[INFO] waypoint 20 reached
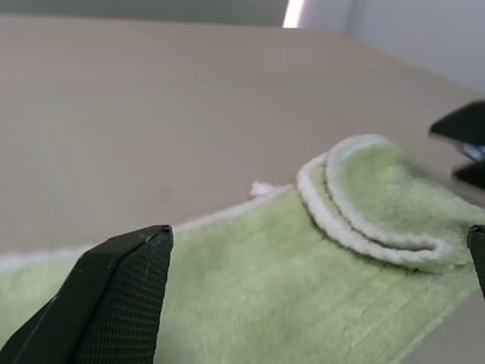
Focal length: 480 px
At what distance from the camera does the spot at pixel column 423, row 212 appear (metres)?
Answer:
The image puts the spot at pixel column 423, row 212 at a depth of 0.281 metres.
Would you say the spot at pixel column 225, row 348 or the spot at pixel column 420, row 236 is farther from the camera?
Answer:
Measured from the camera, the farther of the spot at pixel column 225, row 348 and the spot at pixel column 420, row 236 is the spot at pixel column 420, row 236.
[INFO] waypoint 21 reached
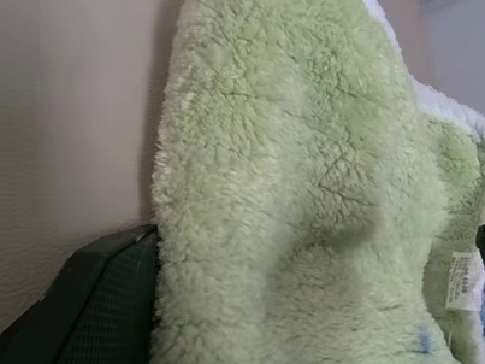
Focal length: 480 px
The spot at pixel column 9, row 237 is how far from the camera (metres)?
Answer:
From the viewpoint of this photo, the spot at pixel column 9, row 237 is 0.080 metres away.
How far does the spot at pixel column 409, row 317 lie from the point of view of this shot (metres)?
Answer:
The camera sees the spot at pixel column 409, row 317 at a depth of 0.119 metres.
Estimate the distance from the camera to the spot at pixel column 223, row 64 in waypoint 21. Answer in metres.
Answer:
The depth at the spot at pixel column 223, row 64 in waypoint 21 is 0.100 metres.
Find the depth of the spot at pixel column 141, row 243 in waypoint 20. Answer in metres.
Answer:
The camera sees the spot at pixel column 141, row 243 in waypoint 20 at a depth of 0.086 metres.
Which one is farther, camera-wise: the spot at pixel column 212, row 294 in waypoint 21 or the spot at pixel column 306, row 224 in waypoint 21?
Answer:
Of the spot at pixel column 212, row 294 in waypoint 21 and the spot at pixel column 306, row 224 in waypoint 21, the one farther from the camera is the spot at pixel column 306, row 224 in waypoint 21.
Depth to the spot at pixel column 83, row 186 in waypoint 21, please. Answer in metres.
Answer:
The spot at pixel column 83, row 186 in waypoint 21 appears at a camera distance of 0.093 metres.
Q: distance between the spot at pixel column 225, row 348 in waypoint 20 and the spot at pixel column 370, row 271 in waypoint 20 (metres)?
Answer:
From the spot at pixel column 225, row 348 in waypoint 20 to the spot at pixel column 370, row 271 in waypoint 20 it is 0.095 metres.
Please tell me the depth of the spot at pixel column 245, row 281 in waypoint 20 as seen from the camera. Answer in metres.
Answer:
Seen from the camera, the spot at pixel column 245, row 281 in waypoint 20 lies at a depth of 0.218 metres.
